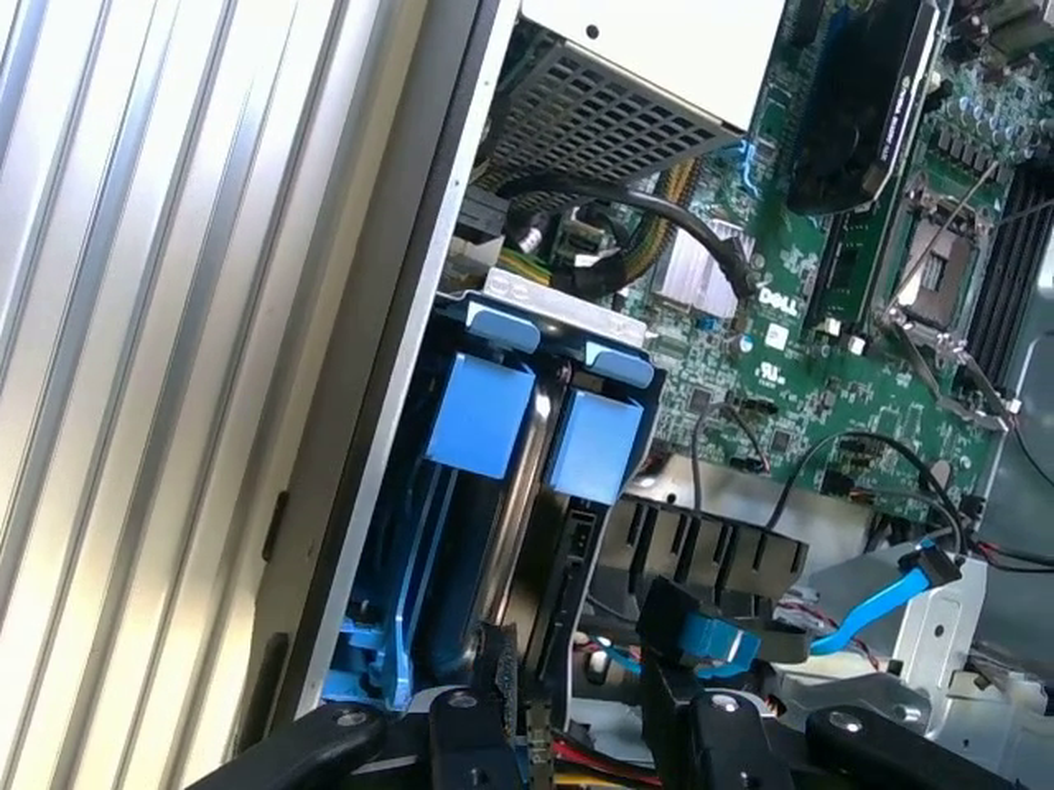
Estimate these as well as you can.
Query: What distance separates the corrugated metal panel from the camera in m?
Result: 0.267
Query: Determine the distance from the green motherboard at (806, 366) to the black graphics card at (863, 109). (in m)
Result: 0.133
